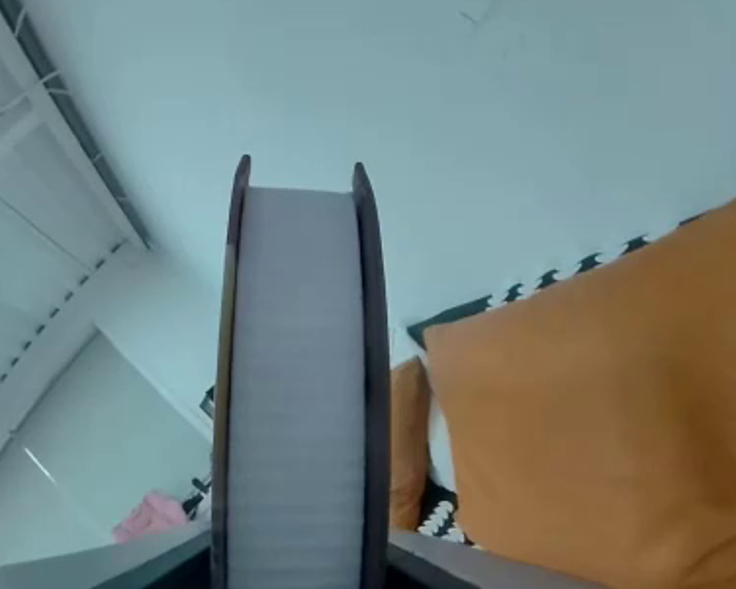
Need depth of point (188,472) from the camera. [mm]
roughly 2139 millimetres
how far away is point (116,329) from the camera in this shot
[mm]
roughly 2166 millimetres
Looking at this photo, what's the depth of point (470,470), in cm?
roughly 41.0 centimetres
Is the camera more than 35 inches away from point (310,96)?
no
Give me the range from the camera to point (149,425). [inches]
roughly 84.0 inches
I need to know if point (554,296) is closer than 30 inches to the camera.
yes
